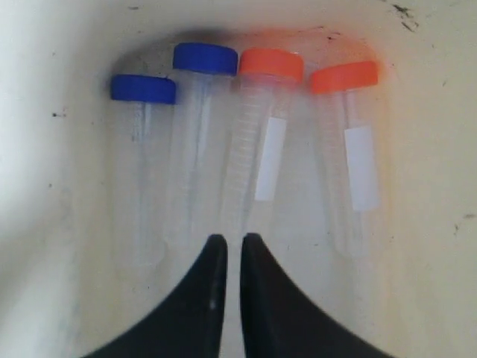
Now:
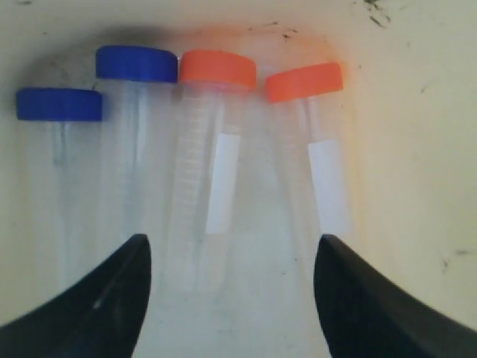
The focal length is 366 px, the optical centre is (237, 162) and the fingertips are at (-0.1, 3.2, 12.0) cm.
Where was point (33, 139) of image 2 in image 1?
[120, 117]
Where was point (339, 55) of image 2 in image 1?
[375, 55]
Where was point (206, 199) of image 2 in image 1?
[255, 172]
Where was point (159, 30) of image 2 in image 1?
[224, 32]
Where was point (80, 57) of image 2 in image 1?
[158, 52]
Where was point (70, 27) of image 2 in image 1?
[157, 27]
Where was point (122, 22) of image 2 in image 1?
[196, 24]
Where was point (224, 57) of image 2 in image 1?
[277, 54]
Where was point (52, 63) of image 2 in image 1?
[137, 56]
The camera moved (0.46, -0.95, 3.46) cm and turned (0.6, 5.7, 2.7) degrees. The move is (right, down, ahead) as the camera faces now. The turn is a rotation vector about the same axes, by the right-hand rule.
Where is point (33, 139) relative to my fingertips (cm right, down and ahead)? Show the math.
In image 1: (120, 117)
Lens distortion: small
Corrected for the turn = (120, 117) rotated by (-0.6, -5.7, -2.7) degrees = (77, 126)
Shift in x = 77 − 33 = 44 px
Pixels from centre = 77 − 237 = -160 px
Depth = (focal length × move right − pixels from centre × move ahead) / shift = (366 × 0.46 − (-160) × 3.46) / 44 = (168.36 − (-553.6)) / 44 = 721.96 / 44 = 16.4 cm
Right of the camera = (x − centre x) × depth / focal length = (33 − 237) × 16.4 / 366 = -9.1 cm
Down from the camera = (y − centre y) × depth / focal length = (139 − 162) × 16.4 / 366 = -1.0 cm
Offset = (right, down, depth) − fingertips = (-9.1, -1.0, 16.4) − (-0.1, 3.2, 12.0) = (-9.0, -4.2, 4.4) cm
Between the fingers? no
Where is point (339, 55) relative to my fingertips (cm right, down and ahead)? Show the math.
In image 1: (375, 55)
Lens distortion: small
Corrected for the turn = (375, 55) rotated by (-0.6, -5.7, -2.7) degrees = (330, 57)
Shift in x = 330 − 339 = -9 px, too small to triangulate
Depth ≈ 17.0 cm
Right of the camera = (x − centre x) × depth / focal length = (339 − 237) × 17.0 / 366 = 4.7 cm
Down from the camera = (y − centre y) × depth / focal length = (55 − 162) × 17.0 / 366 = -5.0 cm
Offset = (right, down, depth) − fingertips = (4.7, -5.0, 17.0) − (-0.1, 3.2, 12.0) = (4.8, -8.2, 5.0) cm
Between the fingers? no
